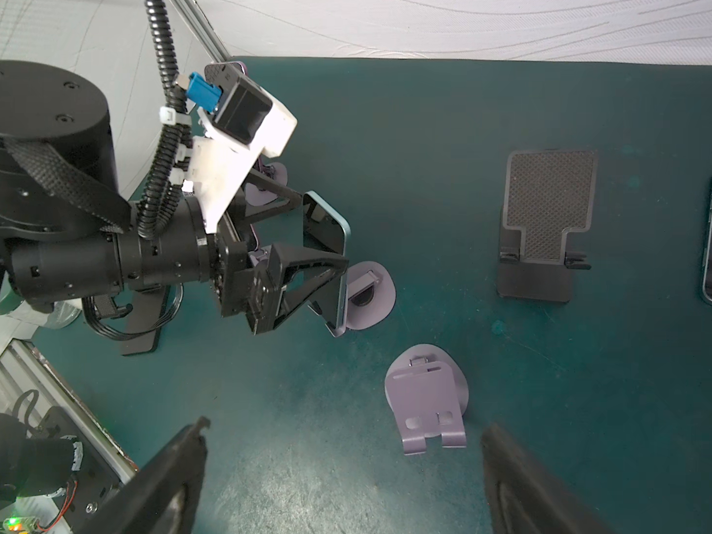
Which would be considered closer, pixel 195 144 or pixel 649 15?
pixel 195 144

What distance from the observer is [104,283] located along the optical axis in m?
0.196

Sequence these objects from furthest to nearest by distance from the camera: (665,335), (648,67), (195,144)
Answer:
(648,67)
(665,335)
(195,144)

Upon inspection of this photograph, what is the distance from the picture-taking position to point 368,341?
0.401m

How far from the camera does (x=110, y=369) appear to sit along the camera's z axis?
0.513 m

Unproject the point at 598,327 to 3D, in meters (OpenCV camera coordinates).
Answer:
(0.236, 0.055, 0.335)

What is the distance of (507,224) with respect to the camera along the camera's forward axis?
0.312m

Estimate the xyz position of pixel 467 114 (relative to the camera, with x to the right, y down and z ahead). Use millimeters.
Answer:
(165, -214, 492)

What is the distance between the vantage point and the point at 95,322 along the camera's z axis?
9.05 inches

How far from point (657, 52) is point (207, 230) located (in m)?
0.580

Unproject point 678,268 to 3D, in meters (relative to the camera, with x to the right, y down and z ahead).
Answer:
(0.314, 0.001, 0.334)

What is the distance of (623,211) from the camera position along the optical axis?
0.369m

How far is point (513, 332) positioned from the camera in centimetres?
35.7

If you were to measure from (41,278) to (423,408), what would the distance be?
0.945ft

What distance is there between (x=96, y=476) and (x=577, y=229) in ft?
2.063

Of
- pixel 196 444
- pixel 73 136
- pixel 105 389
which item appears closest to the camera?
pixel 196 444

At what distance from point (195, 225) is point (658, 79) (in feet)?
1.836

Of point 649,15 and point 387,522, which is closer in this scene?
point 387,522

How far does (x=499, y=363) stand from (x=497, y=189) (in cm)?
20.5

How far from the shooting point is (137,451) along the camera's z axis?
441 millimetres

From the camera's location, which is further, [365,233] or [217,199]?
[365,233]

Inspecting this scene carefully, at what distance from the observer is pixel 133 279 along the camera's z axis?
0.671 ft

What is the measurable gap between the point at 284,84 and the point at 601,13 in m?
0.530
